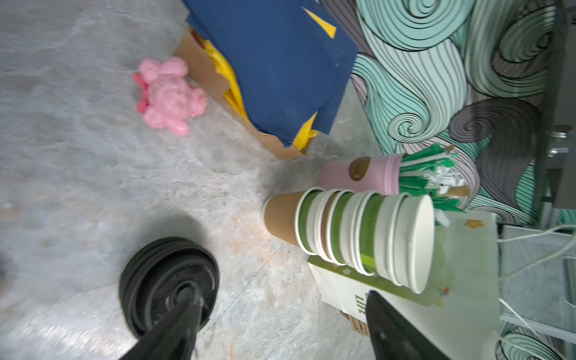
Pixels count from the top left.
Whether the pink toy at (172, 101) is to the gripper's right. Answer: No.
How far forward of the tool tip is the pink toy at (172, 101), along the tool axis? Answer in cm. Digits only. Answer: 15.9
